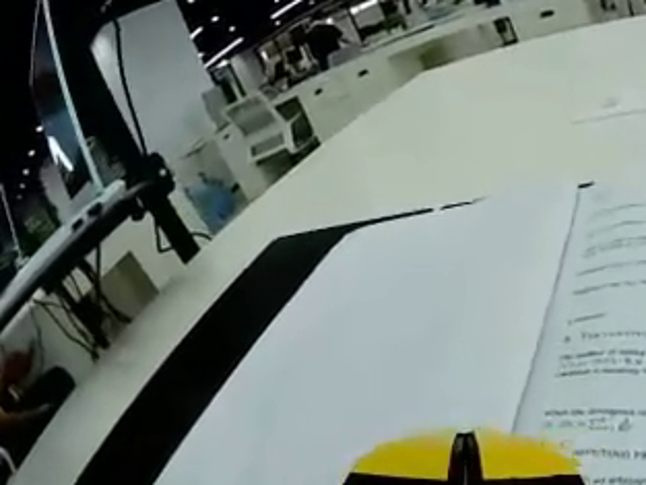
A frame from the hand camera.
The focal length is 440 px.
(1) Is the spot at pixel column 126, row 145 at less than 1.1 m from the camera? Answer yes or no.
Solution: Yes
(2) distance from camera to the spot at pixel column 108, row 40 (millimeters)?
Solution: Roughly 3946 mm
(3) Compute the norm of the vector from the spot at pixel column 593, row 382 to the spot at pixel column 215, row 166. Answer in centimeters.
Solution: Roughly 431.1 cm
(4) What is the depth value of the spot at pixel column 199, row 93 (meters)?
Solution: Roughly 4.551 m
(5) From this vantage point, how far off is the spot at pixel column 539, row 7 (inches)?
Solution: Roughly 68.4 in
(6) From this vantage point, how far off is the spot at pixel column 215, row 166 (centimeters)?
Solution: Roughly 418.9 cm
